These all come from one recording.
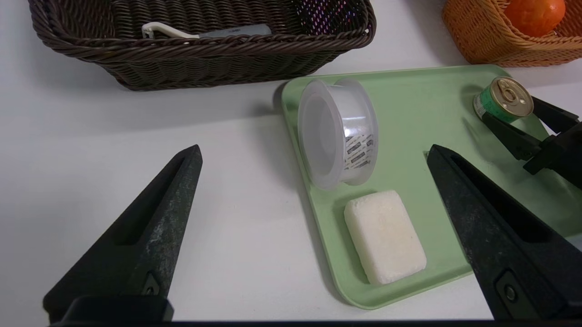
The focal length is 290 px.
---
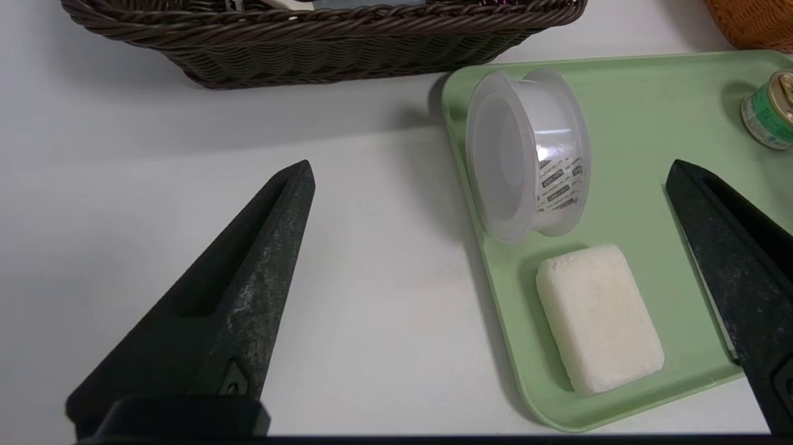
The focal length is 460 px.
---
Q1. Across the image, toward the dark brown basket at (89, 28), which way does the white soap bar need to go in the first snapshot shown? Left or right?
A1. left

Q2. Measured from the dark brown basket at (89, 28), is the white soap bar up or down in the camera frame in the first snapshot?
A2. down

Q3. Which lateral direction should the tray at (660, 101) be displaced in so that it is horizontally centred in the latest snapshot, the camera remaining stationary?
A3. left

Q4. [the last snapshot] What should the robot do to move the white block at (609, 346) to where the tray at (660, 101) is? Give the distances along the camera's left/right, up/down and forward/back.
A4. right 9.1 centimetres, up 17.4 centimetres and forward 13.0 centimetres

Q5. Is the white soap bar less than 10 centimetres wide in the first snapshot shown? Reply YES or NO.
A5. YES

